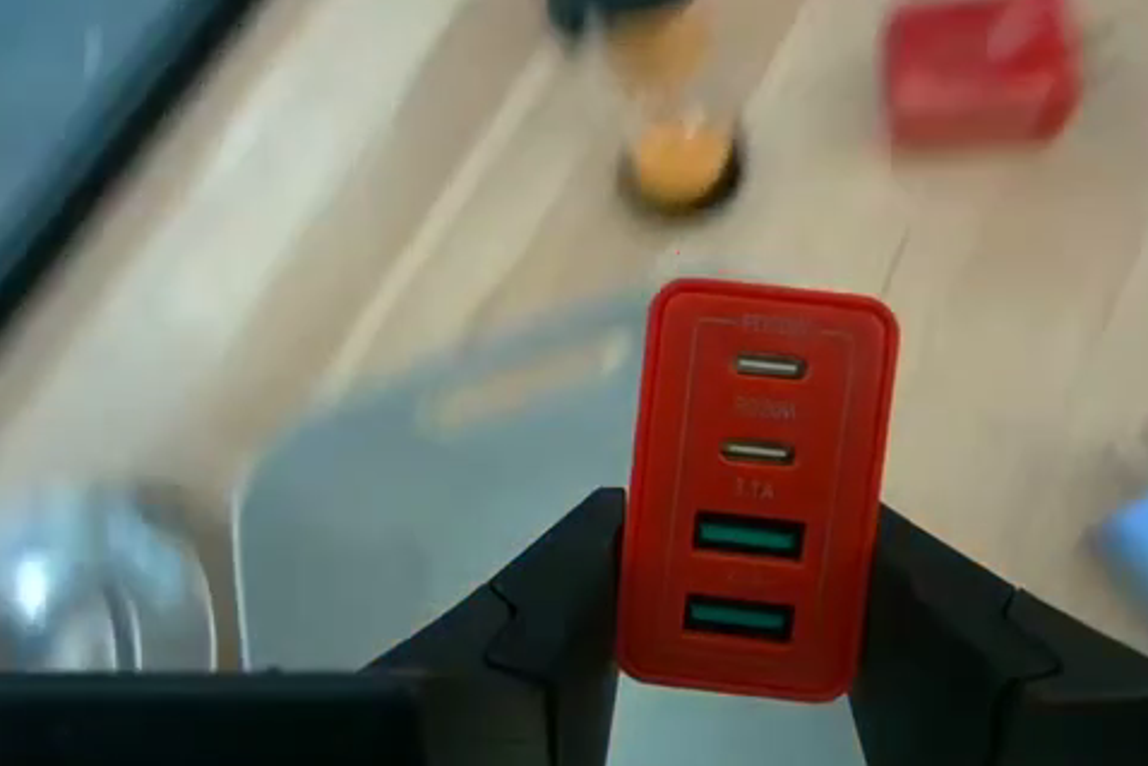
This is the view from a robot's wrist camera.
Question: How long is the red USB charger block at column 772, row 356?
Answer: About 4.5 centimeters

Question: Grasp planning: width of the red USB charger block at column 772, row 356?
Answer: About 2.7 centimeters

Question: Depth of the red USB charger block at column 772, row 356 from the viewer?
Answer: About 8.5 centimeters

